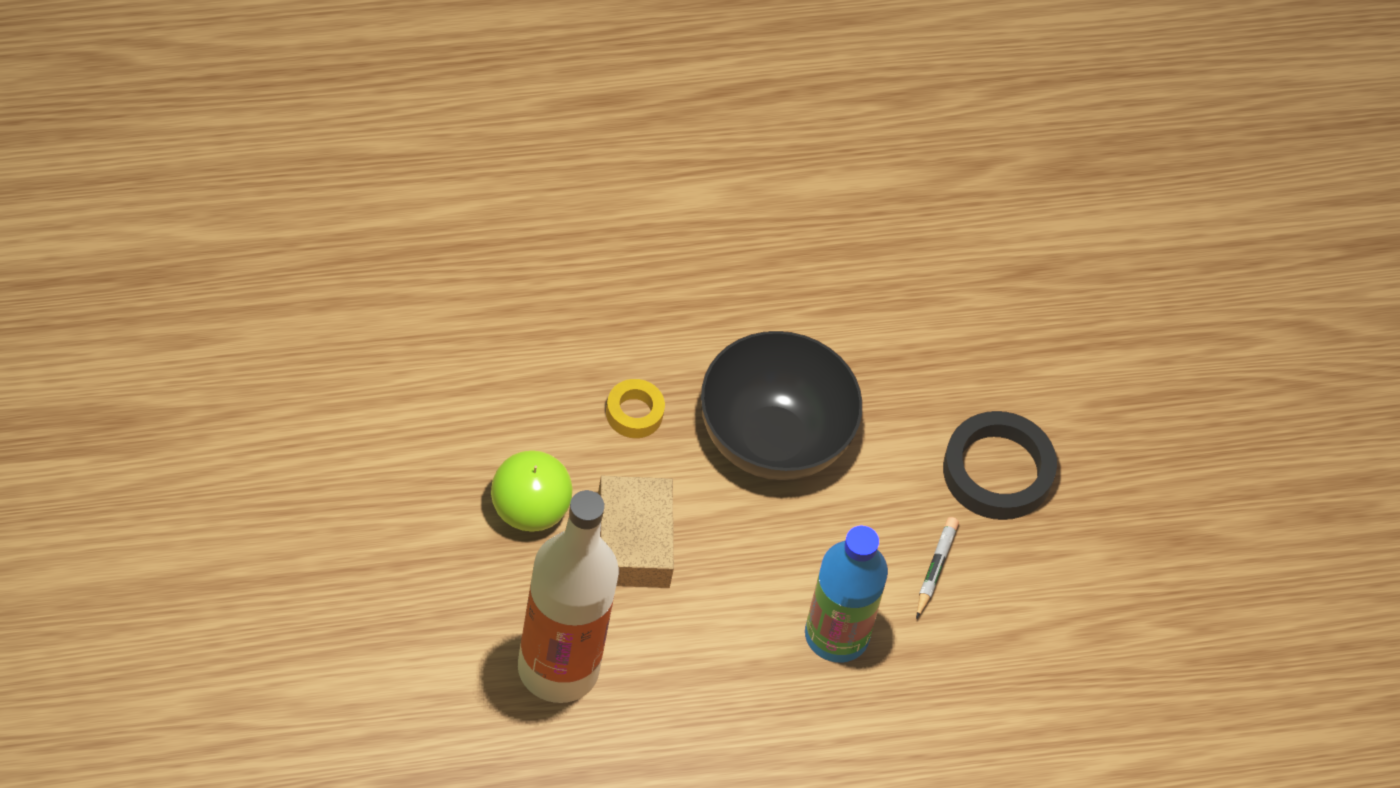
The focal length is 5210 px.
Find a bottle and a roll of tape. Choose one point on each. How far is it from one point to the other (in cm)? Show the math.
Bottle: pixel (847, 597), depth ≈ 473.6 cm
Roll of tape: pixel (637, 393), depth ≈ 495.6 cm
Offset in the image plane ≈ 26.8 cm
Depth offset = 495.6 - 473.6 = 22.0 cm
Total distance = √(offset in the image plane² + depth offset²) = √(26.8² + 22.0²) = 34.7 cm
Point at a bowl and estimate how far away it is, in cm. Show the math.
Pixel: (780, 404)
Edges: (701, 405), (862, 405)
Span in the image = 862 - 701 = 161 px
Actual span ≈ 15.2 cm
Depth = focal length · actual span / span in the image = 5210 · 15.2 / 161 = 491.9 cm
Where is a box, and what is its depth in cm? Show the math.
Pixel: (639, 528)
Edges: (635, 477), (637, 586)
Span in the image = √((637 - 635)² + (586 - 477)²) = 109 px
Actual span ≈ 10.4 cm
Depth = focal length · actual span / span in the image = 5210 · 10.4 / 109 = 497.1 cm
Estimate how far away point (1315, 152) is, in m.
5.20
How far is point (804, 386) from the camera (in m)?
4.97
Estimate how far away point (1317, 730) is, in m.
4.86
